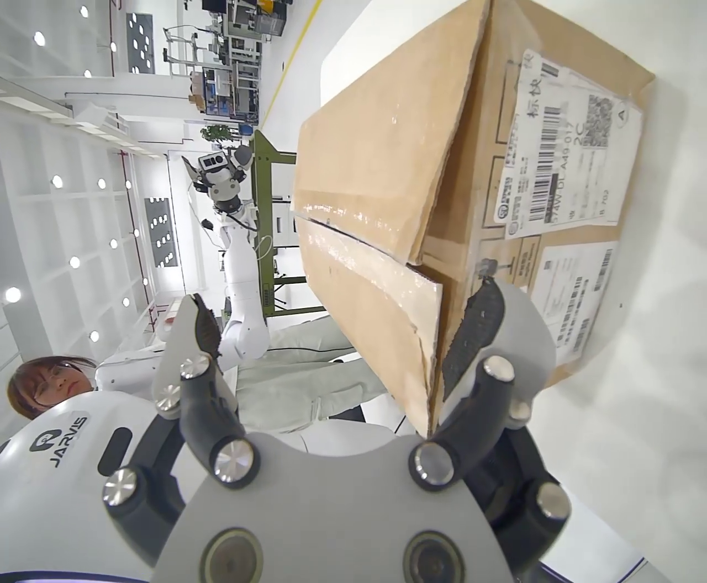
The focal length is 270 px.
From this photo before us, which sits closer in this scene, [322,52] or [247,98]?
[322,52]

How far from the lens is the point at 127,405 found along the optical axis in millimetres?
365

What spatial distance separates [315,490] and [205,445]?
2.8cm

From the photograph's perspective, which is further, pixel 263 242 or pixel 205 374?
pixel 263 242

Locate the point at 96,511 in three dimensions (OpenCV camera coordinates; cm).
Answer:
(-25.8, 24.5, 24.5)

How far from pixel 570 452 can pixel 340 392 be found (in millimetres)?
746

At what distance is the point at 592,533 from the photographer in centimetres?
20.6

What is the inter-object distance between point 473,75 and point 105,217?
7861 millimetres

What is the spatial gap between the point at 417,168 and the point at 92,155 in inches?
314.68

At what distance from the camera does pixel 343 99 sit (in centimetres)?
22.1

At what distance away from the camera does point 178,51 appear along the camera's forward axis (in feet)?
16.070

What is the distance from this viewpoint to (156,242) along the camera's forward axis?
6481 millimetres

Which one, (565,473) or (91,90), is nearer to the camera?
(565,473)

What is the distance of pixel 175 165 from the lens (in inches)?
245.05

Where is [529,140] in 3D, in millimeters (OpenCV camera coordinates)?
(92, -68, 121)

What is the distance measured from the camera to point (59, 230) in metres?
4.543

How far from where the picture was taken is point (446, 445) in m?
0.060
